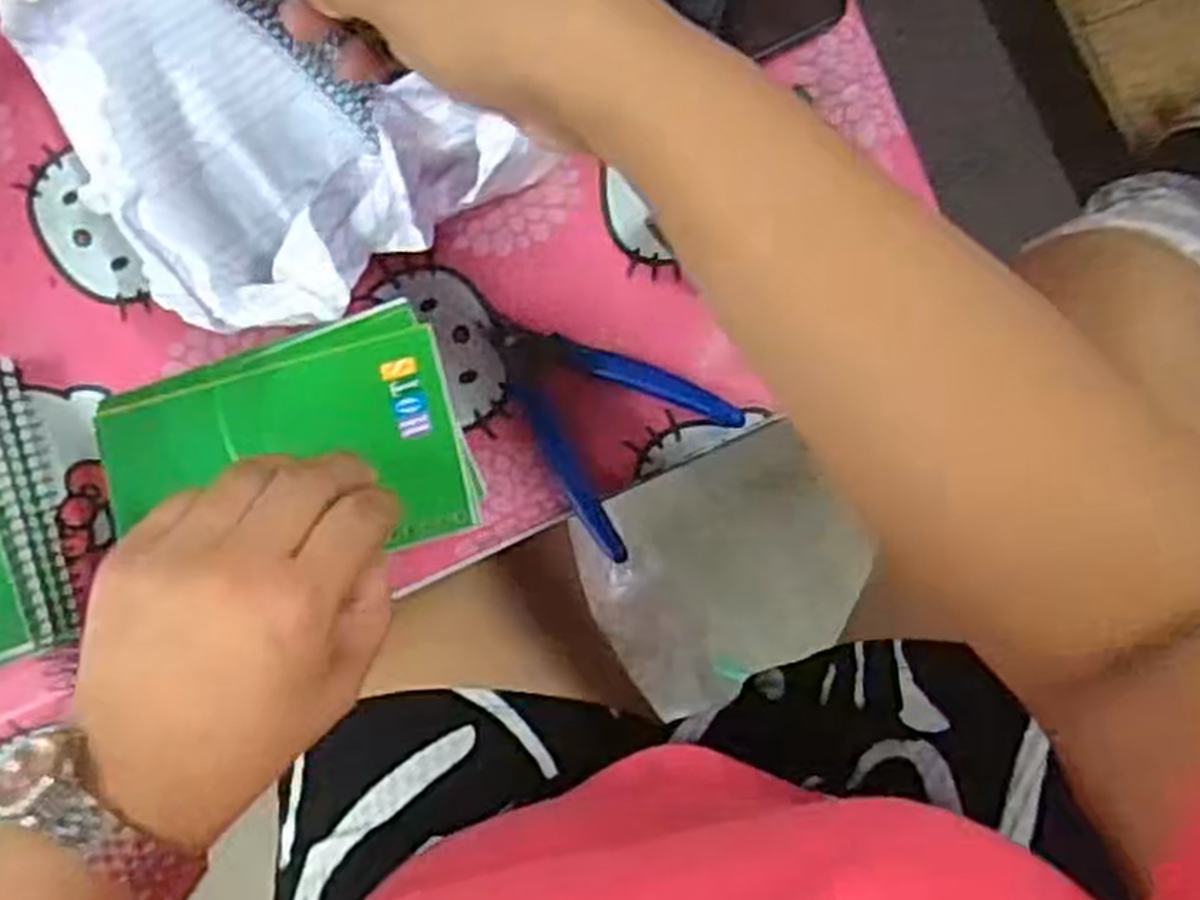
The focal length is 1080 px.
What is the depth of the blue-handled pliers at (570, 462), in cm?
48.2
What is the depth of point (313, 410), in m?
0.404
